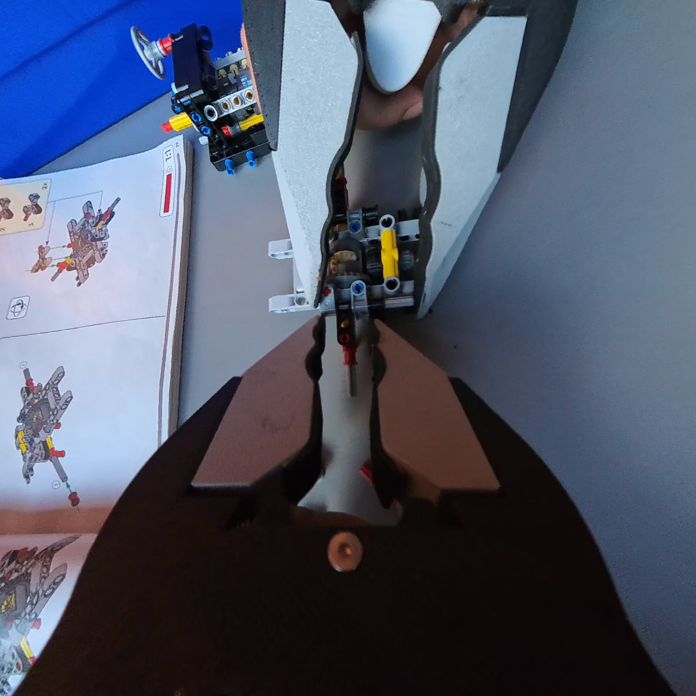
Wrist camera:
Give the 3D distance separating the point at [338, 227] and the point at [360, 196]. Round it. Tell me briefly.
0.04 meters
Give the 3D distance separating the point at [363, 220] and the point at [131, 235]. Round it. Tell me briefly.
0.17 meters
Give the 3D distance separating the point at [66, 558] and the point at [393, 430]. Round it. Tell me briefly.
0.17 meters
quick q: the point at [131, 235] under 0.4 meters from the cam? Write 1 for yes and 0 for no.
1
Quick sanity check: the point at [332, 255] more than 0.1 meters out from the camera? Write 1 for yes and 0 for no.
1
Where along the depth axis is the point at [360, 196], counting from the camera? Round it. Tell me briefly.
Close to 0.18 meters.
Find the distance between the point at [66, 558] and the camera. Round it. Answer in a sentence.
It's roughly 0.13 meters from the lens.
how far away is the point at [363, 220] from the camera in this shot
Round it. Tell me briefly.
Approximately 0.15 meters.
